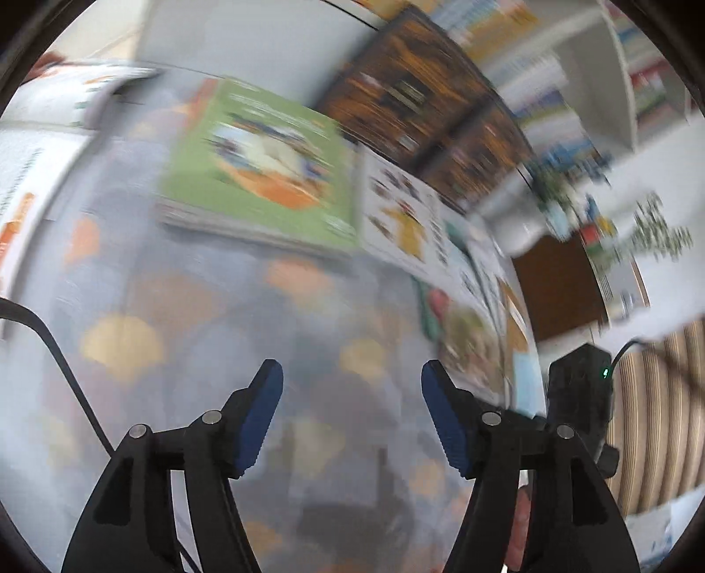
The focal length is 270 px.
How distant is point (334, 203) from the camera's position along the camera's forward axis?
0.234 m

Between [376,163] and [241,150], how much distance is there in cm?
24.0

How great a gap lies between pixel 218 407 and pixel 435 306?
25.5cm

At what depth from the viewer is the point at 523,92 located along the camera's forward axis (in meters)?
0.336

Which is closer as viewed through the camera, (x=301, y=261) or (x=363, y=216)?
(x=301, y=261)

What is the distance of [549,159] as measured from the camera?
45.7 cm

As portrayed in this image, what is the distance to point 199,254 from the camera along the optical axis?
0.540 feet

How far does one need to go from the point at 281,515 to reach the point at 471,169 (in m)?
0.554

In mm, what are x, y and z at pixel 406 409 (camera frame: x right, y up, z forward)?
(52, -106, 231)

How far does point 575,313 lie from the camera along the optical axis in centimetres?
53.3

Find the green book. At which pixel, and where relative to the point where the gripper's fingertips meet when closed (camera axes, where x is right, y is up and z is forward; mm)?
(265, 172), offset (-67, 133, 65)

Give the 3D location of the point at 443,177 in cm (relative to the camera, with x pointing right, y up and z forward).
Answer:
(17.1, 21.1, 43.9)

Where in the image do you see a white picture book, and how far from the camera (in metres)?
(406, 221), 0.347 metres

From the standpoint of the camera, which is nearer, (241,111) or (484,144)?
(241,111)

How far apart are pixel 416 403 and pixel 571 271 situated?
639mm

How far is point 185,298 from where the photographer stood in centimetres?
15.0

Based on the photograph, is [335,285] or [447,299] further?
[447,299]

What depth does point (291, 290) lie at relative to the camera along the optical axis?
202mm

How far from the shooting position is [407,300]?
289 mm

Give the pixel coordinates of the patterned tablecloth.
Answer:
(185, 309)
